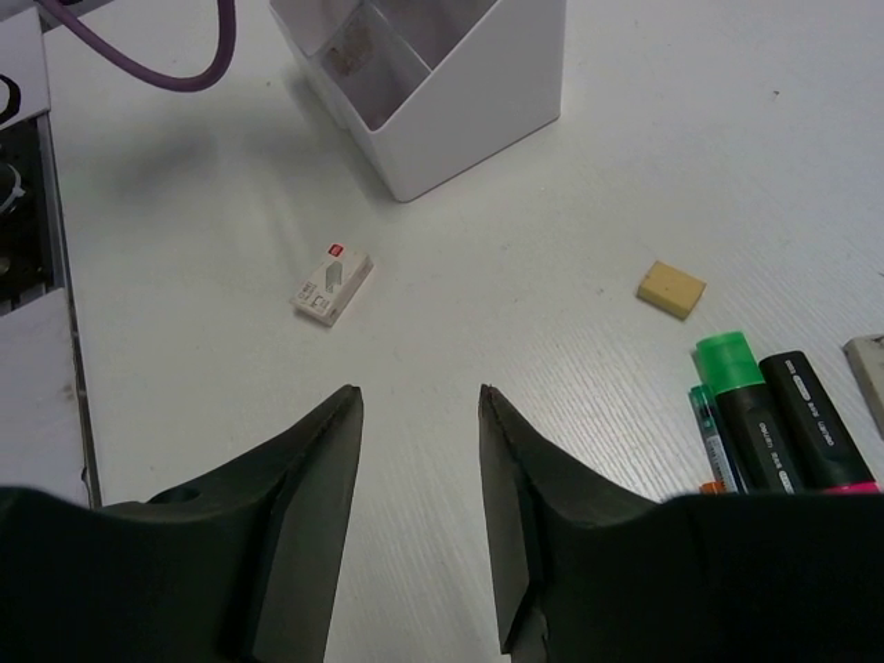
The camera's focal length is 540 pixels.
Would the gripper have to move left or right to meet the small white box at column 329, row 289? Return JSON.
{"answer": "left"}
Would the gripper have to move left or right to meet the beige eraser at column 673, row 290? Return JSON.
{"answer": "right"}
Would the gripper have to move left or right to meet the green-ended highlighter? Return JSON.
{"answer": "right"}
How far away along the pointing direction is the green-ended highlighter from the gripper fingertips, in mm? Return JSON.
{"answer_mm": 86}
